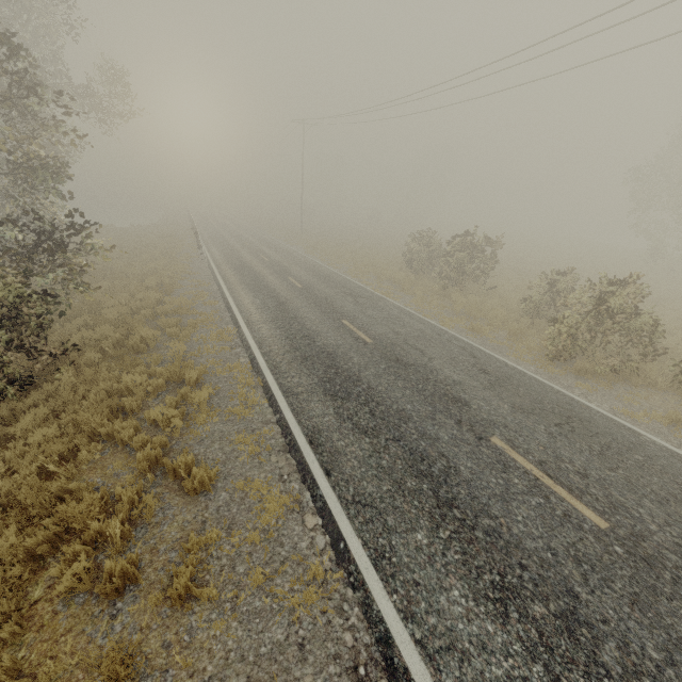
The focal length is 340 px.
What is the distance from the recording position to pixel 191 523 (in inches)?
204

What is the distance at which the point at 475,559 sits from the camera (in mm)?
4645

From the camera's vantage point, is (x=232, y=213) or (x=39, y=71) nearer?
(x=39, y=71)

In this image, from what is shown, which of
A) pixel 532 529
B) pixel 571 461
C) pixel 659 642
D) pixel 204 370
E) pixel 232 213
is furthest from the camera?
pixel 232 213

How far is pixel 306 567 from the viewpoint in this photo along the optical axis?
4.66 metres

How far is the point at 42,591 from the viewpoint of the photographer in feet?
14.1

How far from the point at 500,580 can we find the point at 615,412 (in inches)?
260

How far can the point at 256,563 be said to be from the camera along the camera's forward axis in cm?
468

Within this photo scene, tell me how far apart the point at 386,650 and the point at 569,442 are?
18.0ft

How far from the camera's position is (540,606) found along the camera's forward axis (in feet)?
13.6

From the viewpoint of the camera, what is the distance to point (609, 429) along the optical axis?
7629 millimetres

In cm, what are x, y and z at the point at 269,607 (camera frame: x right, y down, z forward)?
(-88, 328, 419)

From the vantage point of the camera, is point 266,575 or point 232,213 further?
point 232,213

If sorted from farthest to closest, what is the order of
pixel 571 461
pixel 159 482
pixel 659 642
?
1. pixel 571 461
2. pixel 159 482
3. pixel 659 642

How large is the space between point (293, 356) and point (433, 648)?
7.45m

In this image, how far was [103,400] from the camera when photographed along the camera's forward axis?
25.4 feet

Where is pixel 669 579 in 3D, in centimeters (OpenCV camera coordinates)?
(433, 314, 449)

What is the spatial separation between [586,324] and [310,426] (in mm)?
9303

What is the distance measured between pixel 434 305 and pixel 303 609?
14.5 meters

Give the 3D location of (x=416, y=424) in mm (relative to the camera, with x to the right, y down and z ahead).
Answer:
(1610, 1793, 7309)

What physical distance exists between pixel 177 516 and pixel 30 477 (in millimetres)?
2698

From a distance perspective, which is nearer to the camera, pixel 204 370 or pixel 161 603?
pixel 161 603
